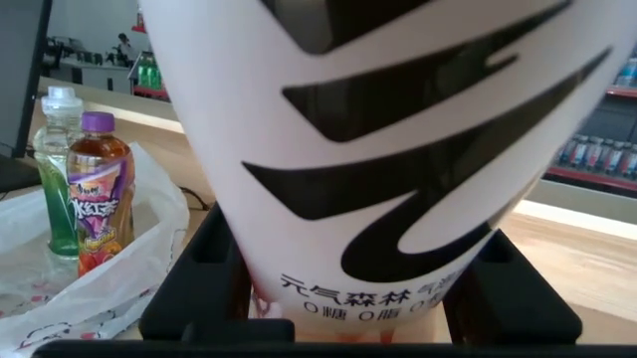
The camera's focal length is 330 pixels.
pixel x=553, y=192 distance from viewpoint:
18 inches
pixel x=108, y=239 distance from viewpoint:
15 inches
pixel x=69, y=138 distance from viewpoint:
15 inches
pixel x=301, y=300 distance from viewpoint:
3 inches
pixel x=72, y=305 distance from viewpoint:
12 inches
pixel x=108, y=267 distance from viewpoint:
13 inches
